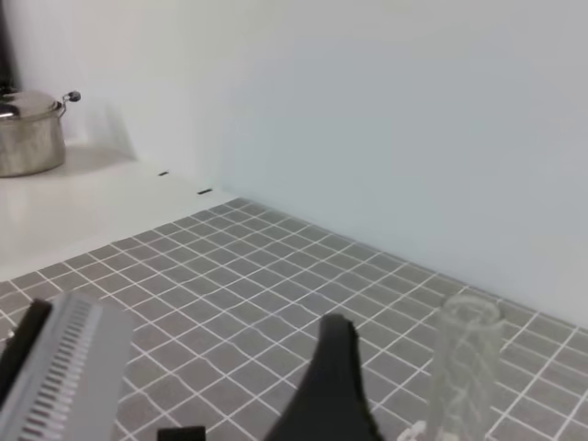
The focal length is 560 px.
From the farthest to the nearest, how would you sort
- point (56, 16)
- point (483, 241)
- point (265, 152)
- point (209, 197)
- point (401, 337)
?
1. point (56, 16)
2. point (209, 197)
3. point (265, 152)
4. point (483, 241)
5. point (401, 337)

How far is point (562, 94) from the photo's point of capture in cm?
61.9

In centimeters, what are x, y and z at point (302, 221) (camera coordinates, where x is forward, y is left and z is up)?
(96.3, -3.2, 2.4)

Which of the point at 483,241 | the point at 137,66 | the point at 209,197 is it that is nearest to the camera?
the point at 483,241

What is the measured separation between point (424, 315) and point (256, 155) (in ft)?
1.489

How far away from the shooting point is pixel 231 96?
1.009 meters

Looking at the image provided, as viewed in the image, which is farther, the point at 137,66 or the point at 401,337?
the point at 137,66

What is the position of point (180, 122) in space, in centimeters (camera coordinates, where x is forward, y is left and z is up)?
(114.5, 21.3, 23.1)

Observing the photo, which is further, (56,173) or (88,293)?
(56,173)

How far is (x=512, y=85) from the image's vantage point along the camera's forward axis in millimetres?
654

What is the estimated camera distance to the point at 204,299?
734mm

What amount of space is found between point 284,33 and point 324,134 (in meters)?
0.168

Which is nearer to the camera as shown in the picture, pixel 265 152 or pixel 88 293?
pixel 88 293

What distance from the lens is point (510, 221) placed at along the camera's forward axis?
0.710 metres

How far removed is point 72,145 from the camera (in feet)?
4.665

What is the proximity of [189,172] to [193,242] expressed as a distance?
1.078 feet

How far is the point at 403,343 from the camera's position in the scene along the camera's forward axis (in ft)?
2.135

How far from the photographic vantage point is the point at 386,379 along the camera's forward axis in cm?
59.2

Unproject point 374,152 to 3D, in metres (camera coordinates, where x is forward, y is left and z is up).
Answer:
(0.824, -0.133, 0.122)

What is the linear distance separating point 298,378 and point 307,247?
12.36 inches

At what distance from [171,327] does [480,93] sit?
47.1 centimetres

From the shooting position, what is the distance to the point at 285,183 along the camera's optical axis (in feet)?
3.219

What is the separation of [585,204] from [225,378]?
1.466 feet
